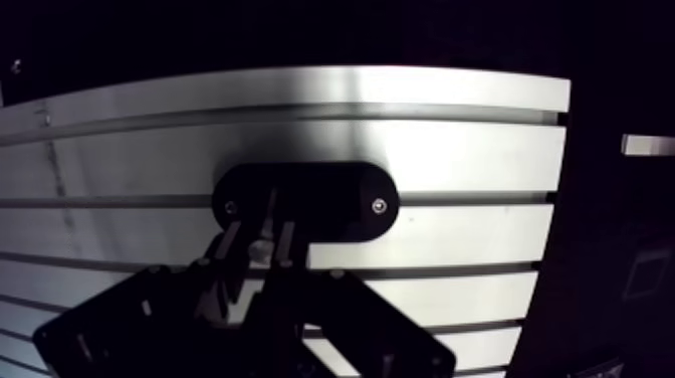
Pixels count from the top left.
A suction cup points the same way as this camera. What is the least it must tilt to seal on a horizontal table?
20°.

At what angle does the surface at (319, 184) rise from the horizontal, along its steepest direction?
21°.

